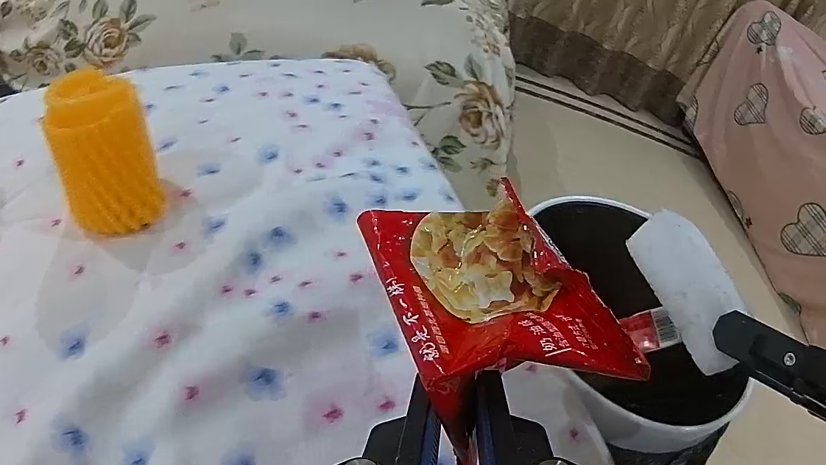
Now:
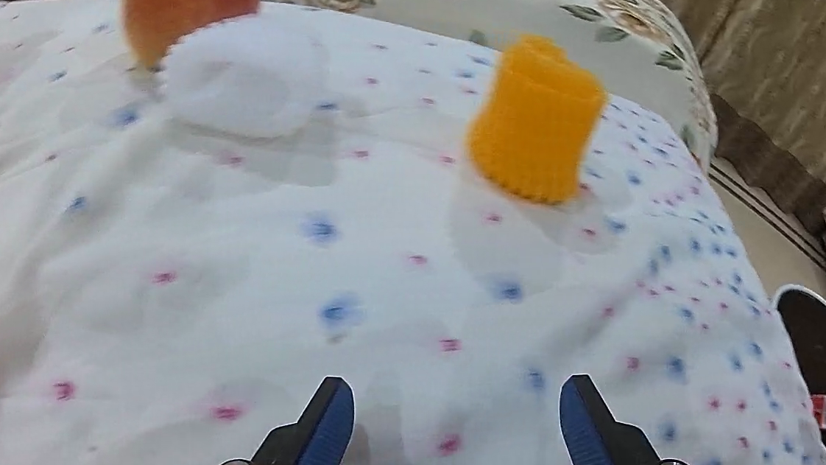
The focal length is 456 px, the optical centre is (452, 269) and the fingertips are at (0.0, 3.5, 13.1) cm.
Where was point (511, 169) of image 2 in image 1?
[90, 213]
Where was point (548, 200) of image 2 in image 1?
[133, 228]
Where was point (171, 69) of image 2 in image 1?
out of view
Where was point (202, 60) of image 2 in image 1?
out of view
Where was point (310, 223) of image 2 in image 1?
out of view
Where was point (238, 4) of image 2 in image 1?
out of view
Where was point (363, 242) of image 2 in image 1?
out of view
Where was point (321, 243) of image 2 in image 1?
out of view
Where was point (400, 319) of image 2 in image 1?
out of view
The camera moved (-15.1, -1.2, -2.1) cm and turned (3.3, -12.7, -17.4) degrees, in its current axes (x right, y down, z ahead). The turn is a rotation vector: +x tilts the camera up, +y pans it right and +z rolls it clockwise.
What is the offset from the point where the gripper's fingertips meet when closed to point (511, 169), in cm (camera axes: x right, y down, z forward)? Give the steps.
In image 1: (90, 213)
Lens distortion: too large to triangulate
Depth: about 22.3 cm
Right of the camera = (x - centre x) * depth / focal length = (511 - 452) * 22.3 / 456 = 2.9 cm
Down from the camera = (y - centre y) * depth / focal length = (169 - 269) * 22.3 / 456 = -4.9 cm
Offset = (right, down, depth) - fingertips = (2.9, -4.9, 22.3) - (0.0, 3.5, 13.1) = (2.9, -8.4, 9.2) cm
Between the fingers? no
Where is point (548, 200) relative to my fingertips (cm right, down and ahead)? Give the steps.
In image 1: (133, 228)
Lens distortion: too large to triangulate
Depth: about 23.4 cm
Right of the camera = (x - centre x) * depth / focal length = (548 - 452) * 23.4 / 456 = 4.9 cm
Down from the camera = (y - centre y) * depth / focal length = (200 - 269) * 23.4 / 456 = -3.5 cm
Offset = (right, down, depth) - fingertips = (4.9, -3.5, 23.4) - (0.0, 3.5, 13.1) = (4.9, -7.0, 10.3) cm
Between the fingers? no
